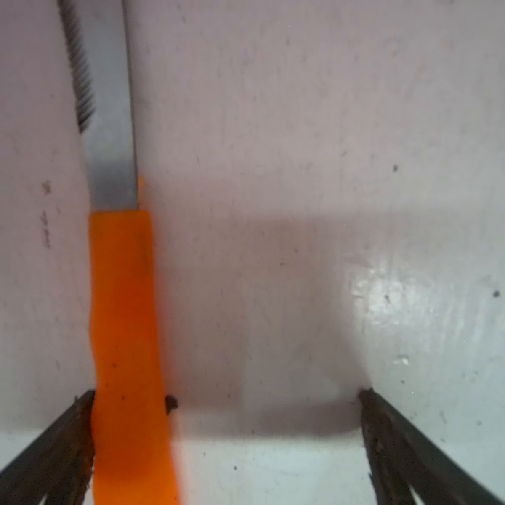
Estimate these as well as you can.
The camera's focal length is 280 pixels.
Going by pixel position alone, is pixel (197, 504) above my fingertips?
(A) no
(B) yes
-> (A) no
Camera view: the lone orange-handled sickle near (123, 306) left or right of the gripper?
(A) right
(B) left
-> (B) left
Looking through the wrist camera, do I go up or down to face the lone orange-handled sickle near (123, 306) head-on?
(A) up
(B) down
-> (A) up
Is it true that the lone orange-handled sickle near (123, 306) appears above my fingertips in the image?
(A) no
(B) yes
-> (B) yes
